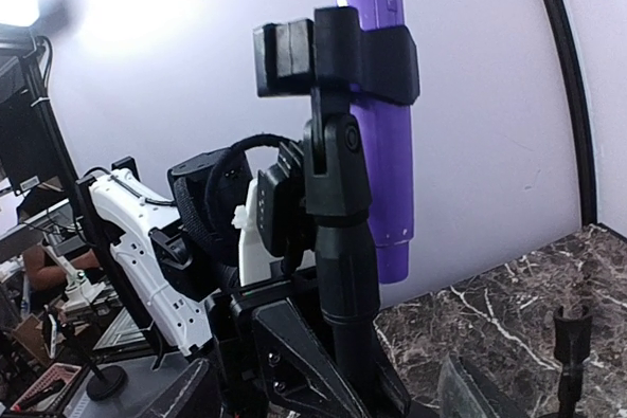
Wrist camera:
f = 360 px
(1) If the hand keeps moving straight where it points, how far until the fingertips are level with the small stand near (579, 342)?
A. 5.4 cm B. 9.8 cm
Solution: B
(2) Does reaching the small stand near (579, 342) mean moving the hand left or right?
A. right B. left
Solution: A
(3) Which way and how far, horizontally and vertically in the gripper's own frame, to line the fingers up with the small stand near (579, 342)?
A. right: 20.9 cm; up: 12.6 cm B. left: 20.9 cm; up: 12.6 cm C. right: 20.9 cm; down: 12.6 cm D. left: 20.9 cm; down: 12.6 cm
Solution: C
